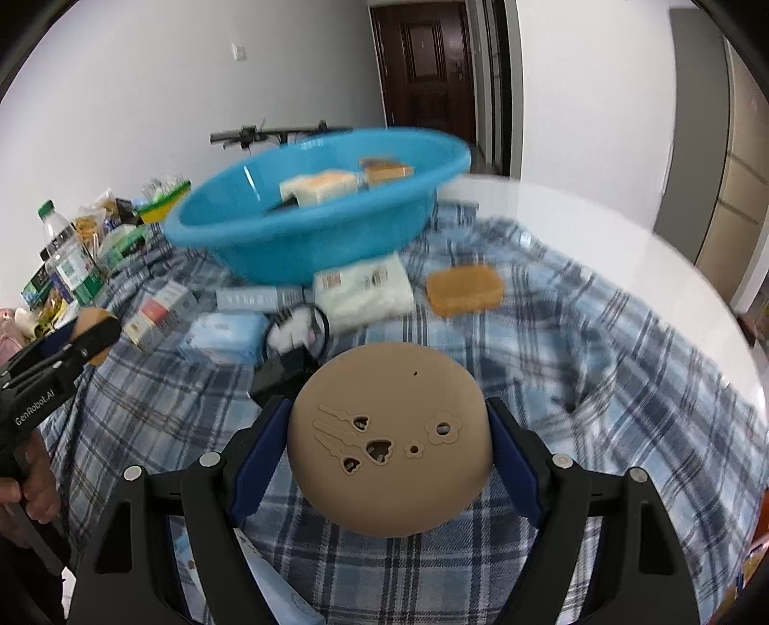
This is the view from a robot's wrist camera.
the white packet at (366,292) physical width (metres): 0.071
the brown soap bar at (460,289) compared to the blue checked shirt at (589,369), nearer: blue checked shirt
